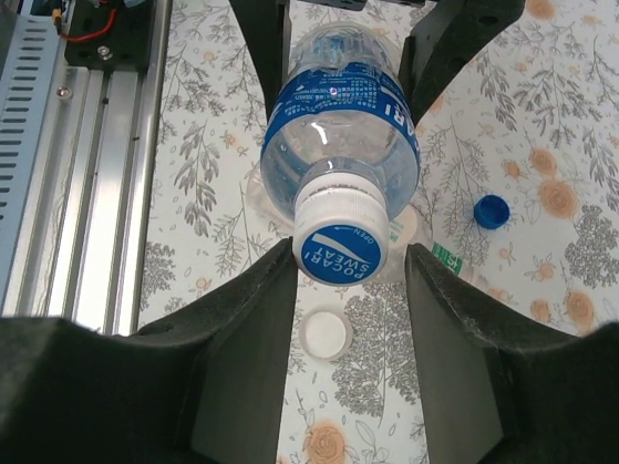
Input: Trimming a strip off just one side edge, which side, left or right, would you crop to cut out the blue cap at pixel [489, 210] but keep the white cap at pixel [323, 332]?
(a) left
(b) right
Output: b
Input: If a flash went off at the camera, which object would its light reach last, the blue-topped cap at pixel [338, 246] or the blue cap at pixel [489, 210]?
(a) the blue cap
(b) the blue-topped cap
Output: a
Input: Suppose the frame were flipped horizontally; would the blue cap at pixel [489, 210] then be rightward of the white cap at pixel [323, 332]?
(a) yes
(b) no
Output: b
Input: Zoomed in at the top of this image and scrolling down, which of the white cap at pixel [323, 332] or the blue cap at pixel [489, 210] comes into view first?
(a) the blue cap
(b) the white cap
Output: a
